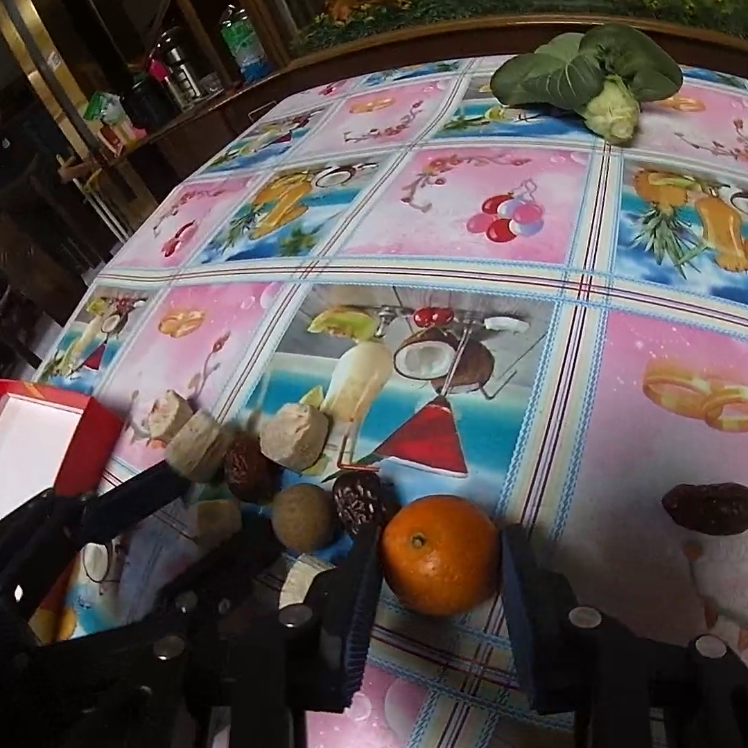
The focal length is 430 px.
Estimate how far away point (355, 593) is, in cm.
8.6
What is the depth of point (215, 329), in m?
0.21
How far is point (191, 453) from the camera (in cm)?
14.8
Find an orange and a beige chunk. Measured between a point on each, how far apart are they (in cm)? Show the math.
Orange: at (439, 548), depth ≈ 10.0 cm
Beige chunk: at (293, 439), depth ≈ 14.7 cm
Difference in the image plane ≈ 5.8 cm
Depth difference = 14.7 - 10.0 = 4.7 cm
Total distance = sqrt(difference in the image plane^2 + depth difference^2) = sqrt(5.8^2 + 4.7^2) = 7.5 cm
